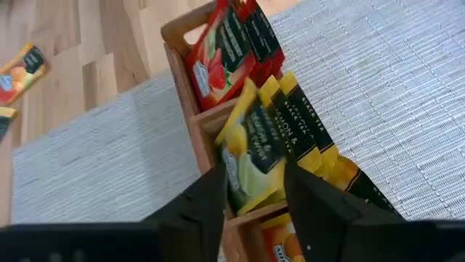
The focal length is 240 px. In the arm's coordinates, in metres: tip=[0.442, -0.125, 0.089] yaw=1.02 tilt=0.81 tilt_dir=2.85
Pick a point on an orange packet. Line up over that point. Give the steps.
Orange packet: pixel (280, 244)
Spot straight below the gripper: (269, 184)
Offset right in the picture ≈ 0.002 m
Offset up in the picture ≈ -0.032 m
Picture right, in the arm's axes = (cos(yaw), sin(yaw)) = (cos(1.02), sin(1.02)) = (0.523, 0.852)
Picture up, in the arm's axes = (-sin(yaw), cos(yaw)) = (-0.852, 0.523)
Move = offset right × picture right + offset up × picture up = 0.002 × (0.523, 0.852) + (-0.032) × (-0.852, 0.523) = (0.028, -0.015) m
Goal = tip + move = (0.442, -0.125) + (0.028, -0.015) = (0.470, -0.140) m
Distance to move = √(0.028² + (-0.015)²) = 0.032 m
Already lined up (within 0.02 m)? 0.032 ≥ 0.02, so no
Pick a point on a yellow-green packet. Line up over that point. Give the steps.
Yellow-green packet: pixel (253, 157)
Spot straight below the gripper: (269, 184)
Offset right in the picture ≈ -0.009 m
Offset up in the picture ≈ 0.017 m
Picture right, in the arm's axes = (cos(yaw), sin(yaw)) = (cos(1.02), sin(1.02)) = (0.523, 0.852)
Picture up, in the arm's axes = (-sin(yaw), cos(yaw)) = (-0.852, 0.523)
Move = offset right × picture right + offset up × picture up = -0.009 × (0.523, 0.852) + 0.017 × (-0.852, 0.523) = (-0.019, 0.001) m
Goal = tip + move = (0.442, -0.125) + (-0.019, 0.001) = (0.423, -0.124) m
Distance to move = √((-0.019)² + 0.001²) = 0.019 m
Already lined up (within 0.02 m)? 0.019 < 0.02, so yes
